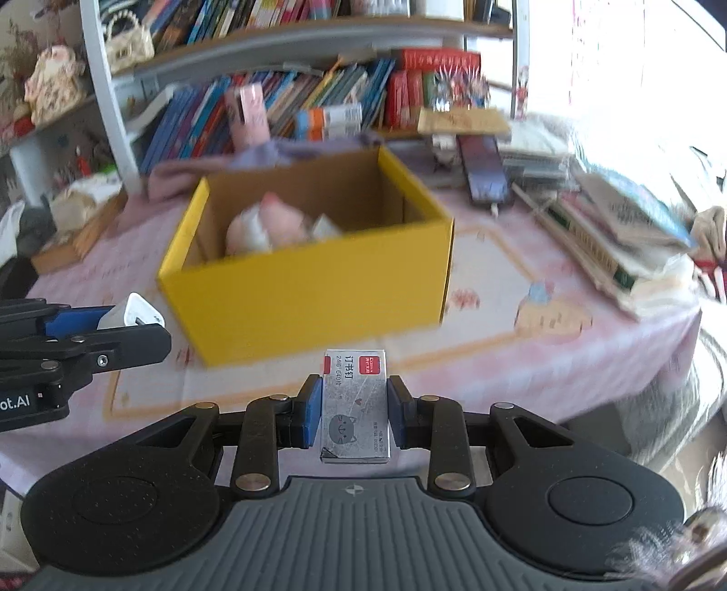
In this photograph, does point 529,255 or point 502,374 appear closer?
point 502,374

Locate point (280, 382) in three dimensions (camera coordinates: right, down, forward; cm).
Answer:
(-6.5, 7.3, 30.4)

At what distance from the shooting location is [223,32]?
21.38 inches

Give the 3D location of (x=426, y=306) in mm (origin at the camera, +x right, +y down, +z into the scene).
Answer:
(72, 3, 318)

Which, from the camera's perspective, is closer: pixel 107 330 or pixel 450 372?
pixel 107 330

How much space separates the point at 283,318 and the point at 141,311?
151 mm

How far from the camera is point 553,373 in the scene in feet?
0.966

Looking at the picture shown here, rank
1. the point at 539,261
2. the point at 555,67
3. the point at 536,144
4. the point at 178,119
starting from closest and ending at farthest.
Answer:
the point at 539,261 → the point at 536,144 → the point at 178,119 → the point at 555,67

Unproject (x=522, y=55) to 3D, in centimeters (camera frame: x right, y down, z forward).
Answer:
(40.9, -59.1, 57.4)

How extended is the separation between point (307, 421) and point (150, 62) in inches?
31.69

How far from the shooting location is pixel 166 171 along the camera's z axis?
0.610m

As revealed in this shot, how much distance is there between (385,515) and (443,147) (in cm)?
62.3

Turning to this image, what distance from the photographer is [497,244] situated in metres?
0.442

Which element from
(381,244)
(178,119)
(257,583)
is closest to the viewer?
(257,583)

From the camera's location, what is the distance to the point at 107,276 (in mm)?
468

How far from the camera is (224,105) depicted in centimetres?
64.6

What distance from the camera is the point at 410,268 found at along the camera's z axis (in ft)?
0.927

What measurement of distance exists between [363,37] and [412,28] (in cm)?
15.4

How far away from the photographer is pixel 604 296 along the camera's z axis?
35.2 centimetres

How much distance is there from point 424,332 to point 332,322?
0.096 meters

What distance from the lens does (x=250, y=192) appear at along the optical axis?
1.376 ft

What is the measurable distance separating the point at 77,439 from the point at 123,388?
0.086m

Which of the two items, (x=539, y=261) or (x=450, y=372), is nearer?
(x=450, y=372)
